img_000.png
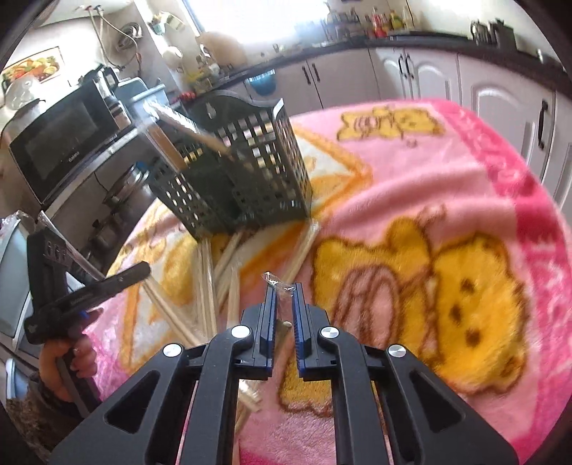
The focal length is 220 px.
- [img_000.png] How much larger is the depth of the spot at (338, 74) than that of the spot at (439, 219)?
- 896mm
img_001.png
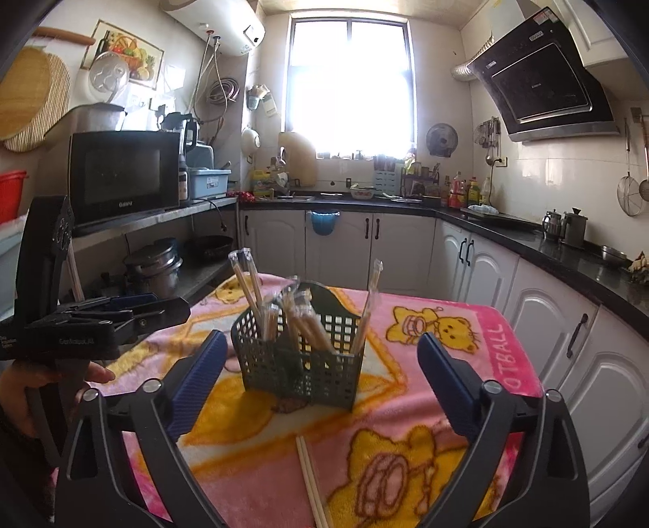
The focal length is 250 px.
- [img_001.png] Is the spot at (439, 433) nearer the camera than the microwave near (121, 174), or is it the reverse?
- The spot at (439, 433)
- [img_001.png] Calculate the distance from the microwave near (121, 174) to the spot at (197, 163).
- 917mm
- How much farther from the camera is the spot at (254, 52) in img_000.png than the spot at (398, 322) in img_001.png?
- 813mm
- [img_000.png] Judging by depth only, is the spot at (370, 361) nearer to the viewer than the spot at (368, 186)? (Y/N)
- Y
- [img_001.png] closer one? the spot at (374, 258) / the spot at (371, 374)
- The spot at (371, 374)
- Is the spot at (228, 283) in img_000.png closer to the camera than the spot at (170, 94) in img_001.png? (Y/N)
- Y
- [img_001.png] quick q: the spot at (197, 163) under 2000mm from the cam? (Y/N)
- Y
